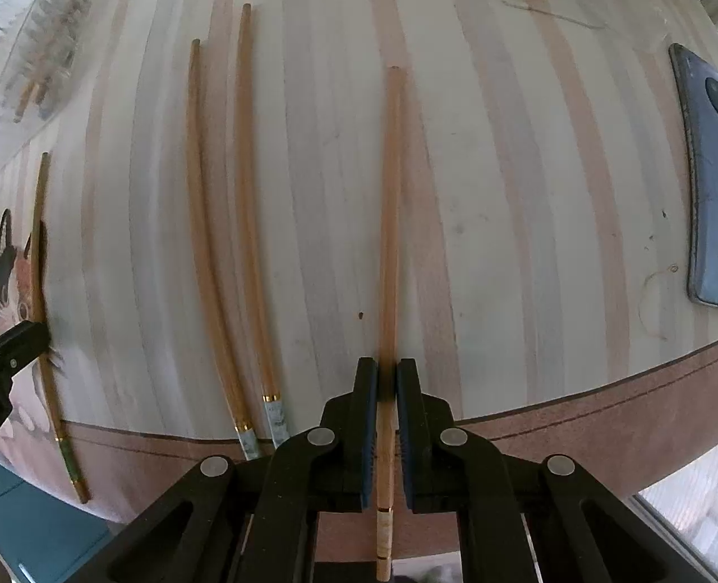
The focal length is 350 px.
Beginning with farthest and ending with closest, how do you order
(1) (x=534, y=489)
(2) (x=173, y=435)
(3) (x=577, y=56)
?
(2) (x=173, y=435), (3) (x=577, y=56), (1) (x=534, y=489)

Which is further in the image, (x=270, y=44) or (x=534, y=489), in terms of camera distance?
(x=270, y=44)

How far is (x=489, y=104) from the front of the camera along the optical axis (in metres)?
0.126

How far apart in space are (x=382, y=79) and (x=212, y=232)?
3.94 inches

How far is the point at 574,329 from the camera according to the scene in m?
0.125

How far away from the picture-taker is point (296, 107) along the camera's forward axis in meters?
0.135

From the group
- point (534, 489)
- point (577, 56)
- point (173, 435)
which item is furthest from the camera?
point (173, 435)

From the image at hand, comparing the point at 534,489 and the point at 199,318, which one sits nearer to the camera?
the point at 534,489

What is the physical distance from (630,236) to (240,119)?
7.36 inches

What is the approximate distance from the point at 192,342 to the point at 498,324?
136mm

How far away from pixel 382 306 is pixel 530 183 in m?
0.080

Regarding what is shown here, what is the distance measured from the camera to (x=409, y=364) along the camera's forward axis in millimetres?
117

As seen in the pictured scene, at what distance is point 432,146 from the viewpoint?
0.131 metres

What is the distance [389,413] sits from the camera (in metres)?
0.126

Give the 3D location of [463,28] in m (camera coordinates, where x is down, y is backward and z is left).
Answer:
(-0.124, -0.123, -0.047)

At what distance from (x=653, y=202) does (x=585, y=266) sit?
0.057m

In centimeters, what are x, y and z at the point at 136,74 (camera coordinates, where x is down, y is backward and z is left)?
(-12.4, -14.3, 13.5)

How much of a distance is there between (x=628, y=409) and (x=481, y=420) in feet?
0.274

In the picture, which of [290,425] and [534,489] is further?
[290,425]

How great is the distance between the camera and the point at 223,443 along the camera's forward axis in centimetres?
14.9

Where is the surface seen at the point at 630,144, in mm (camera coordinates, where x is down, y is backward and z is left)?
(-70, -117, -129)

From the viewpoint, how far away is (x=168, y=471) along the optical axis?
0.155 m

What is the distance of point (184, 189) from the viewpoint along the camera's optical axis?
14.3 centimetres
